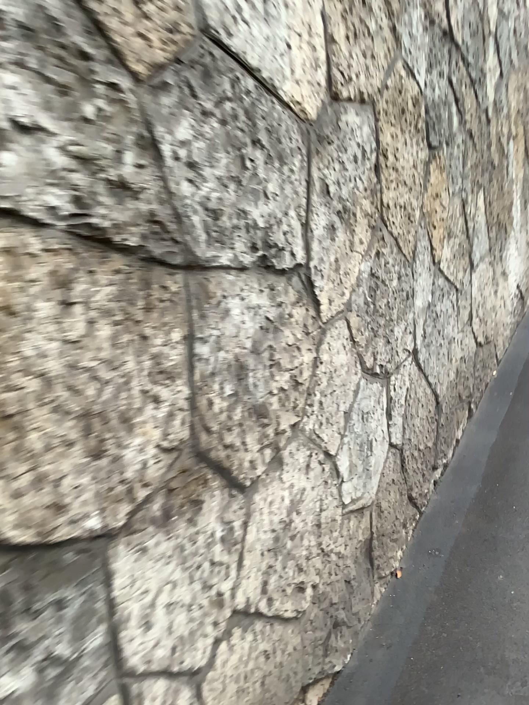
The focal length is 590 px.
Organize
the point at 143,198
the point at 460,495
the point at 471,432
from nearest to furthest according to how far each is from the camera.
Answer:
1. the point at 143,198
2. the point at 460,495
3. the point at 471,432

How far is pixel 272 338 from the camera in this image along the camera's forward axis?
1260mm

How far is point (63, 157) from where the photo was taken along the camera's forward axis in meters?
0.77

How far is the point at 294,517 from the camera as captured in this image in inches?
53.9

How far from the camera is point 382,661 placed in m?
1.65

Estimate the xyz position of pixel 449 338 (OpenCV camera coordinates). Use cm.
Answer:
(79, -3, 250)

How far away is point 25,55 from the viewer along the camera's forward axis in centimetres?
71

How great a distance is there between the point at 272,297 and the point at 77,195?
55 cm

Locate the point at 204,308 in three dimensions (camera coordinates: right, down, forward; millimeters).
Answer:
(-106, -65, 1043)

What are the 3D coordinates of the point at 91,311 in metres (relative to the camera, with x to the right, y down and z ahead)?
(-0.24, -0.05, 0.82)

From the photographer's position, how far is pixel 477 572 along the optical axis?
6.36ft

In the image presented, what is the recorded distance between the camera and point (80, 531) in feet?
2.65

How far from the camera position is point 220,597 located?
1.12 meters

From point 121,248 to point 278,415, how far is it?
22.3 inches

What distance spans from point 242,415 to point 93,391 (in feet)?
1.29

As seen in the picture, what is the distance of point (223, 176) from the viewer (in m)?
1.08

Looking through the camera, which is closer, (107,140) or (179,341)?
(107,140)

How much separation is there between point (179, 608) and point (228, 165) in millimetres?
799

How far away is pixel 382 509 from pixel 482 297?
59.6 inches

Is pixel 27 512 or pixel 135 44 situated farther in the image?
pixel 135 44

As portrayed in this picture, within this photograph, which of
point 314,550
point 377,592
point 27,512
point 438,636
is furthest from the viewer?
point 377,592

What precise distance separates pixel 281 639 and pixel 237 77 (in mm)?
1198

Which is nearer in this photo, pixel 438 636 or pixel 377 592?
pixel 438 636
